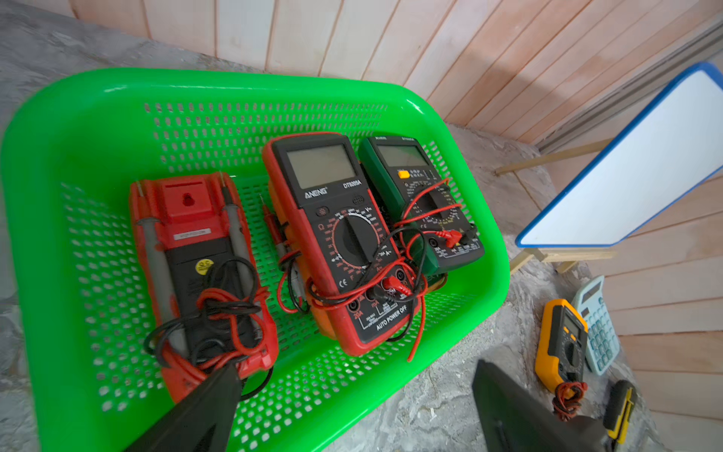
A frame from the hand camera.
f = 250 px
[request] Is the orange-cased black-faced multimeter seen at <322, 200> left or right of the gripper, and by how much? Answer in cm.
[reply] Measured sideways from the fingers, the position of the orange-cased black-faced multimeter seen at <322, 200> is 2.8 centimetres left.
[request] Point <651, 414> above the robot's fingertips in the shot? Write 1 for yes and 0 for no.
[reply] 0.
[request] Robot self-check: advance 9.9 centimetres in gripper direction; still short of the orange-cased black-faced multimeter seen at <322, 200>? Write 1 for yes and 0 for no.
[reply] 1
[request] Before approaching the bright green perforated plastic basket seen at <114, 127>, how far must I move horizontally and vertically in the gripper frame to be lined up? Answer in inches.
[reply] Aligning the claw with the bright green perforated plastic basket seen at <114, 127> in the gripper's frame takes 6.8 inches left and 2.7 inches up.
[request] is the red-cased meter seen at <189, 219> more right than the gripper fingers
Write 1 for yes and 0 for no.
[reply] 0
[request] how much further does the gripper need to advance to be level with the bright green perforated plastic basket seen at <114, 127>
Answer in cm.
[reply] To be level with the bright green perforated plastic basket seen at <114, 127>, the gripper must still advance 13.0 centimetres.
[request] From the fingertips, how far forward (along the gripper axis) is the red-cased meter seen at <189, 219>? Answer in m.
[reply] Along the tool axis, the red-cased meter seen at <189, 219> sits beyond the tool tip by 0.120 metres.
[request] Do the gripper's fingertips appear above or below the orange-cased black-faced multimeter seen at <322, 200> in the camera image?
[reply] The gripper's fingertips appear below the orange-cased black-faced multimeter seen at <322, 200> in the camera image.
